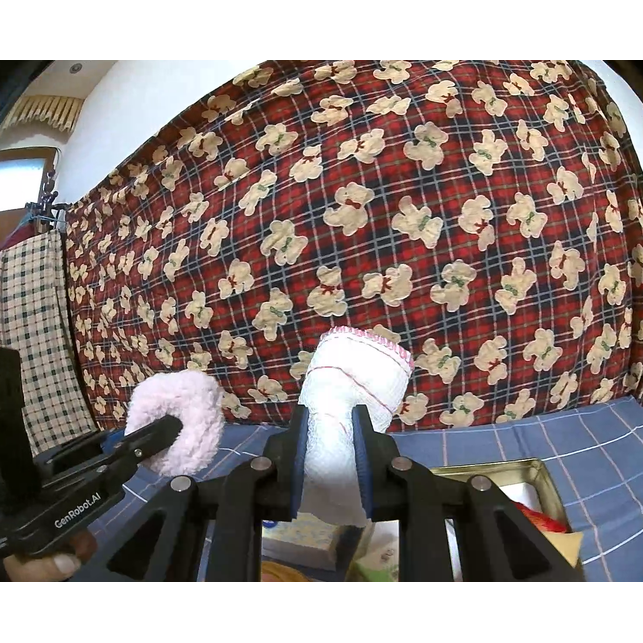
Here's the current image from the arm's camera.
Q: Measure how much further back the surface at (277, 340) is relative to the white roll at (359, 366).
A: 30.4 cm
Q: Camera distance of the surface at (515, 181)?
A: 27.8 cm
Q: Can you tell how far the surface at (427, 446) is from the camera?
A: 35.0 cm
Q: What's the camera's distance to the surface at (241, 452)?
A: 41.3 cm
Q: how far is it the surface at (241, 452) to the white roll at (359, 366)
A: 39.2 cm
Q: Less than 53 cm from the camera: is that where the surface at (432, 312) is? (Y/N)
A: Y
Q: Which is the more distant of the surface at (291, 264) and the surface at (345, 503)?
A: The surface at (291, 264)
